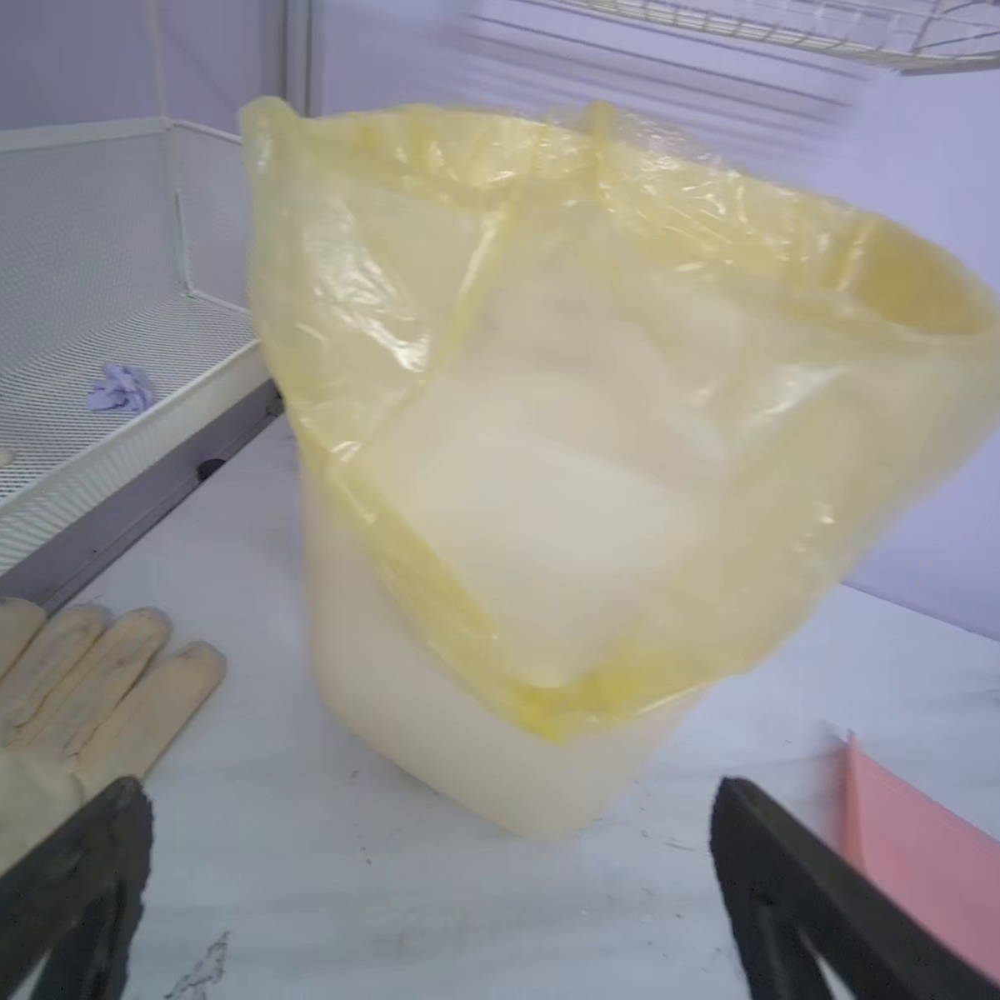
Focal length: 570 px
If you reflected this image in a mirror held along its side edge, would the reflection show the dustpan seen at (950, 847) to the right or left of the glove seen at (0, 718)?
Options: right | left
left
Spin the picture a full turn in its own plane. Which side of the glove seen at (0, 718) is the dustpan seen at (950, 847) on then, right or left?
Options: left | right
right
